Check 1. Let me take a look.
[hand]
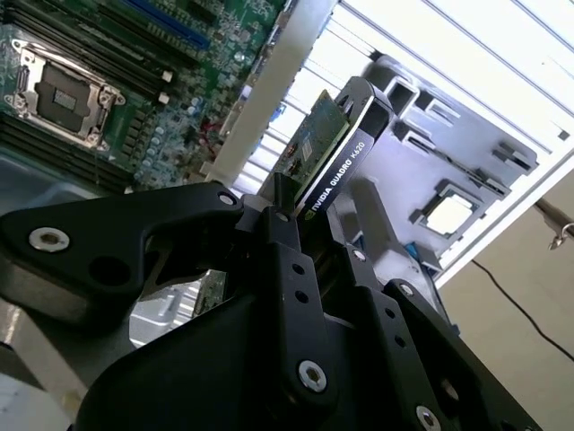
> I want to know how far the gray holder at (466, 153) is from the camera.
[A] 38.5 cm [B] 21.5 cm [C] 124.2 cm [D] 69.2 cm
A
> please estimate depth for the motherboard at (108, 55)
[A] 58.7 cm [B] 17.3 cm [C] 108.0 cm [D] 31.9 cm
D
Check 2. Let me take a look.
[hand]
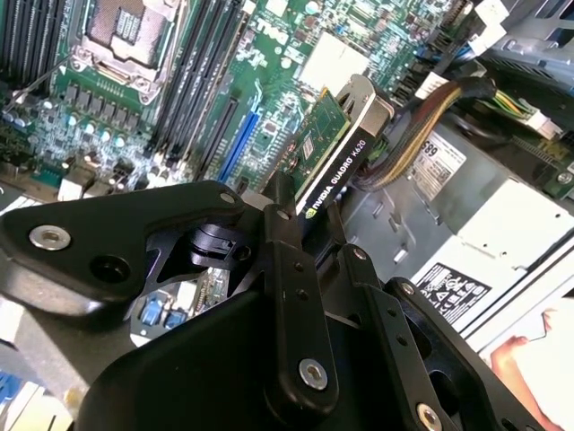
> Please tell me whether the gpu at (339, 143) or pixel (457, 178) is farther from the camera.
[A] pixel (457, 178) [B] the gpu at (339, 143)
A
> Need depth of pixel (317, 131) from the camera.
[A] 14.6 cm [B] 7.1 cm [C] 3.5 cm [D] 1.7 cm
A
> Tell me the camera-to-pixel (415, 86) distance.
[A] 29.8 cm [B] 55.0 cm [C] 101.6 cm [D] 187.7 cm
A
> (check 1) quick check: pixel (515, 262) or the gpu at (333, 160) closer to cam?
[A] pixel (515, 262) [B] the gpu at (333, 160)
B
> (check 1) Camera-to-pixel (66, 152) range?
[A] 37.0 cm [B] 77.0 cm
A
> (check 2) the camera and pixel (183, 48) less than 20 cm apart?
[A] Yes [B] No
B
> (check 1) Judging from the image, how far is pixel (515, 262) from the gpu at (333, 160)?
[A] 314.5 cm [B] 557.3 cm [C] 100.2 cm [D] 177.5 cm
D
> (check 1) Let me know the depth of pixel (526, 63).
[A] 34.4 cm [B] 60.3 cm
A
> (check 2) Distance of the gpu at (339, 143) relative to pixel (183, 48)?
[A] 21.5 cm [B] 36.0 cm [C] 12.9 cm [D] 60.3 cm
A
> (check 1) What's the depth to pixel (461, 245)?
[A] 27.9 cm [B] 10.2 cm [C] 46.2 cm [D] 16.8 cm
C
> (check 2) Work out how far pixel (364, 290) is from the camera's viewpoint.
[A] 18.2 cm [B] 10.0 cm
B
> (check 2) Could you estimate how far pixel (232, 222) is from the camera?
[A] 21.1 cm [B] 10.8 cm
B
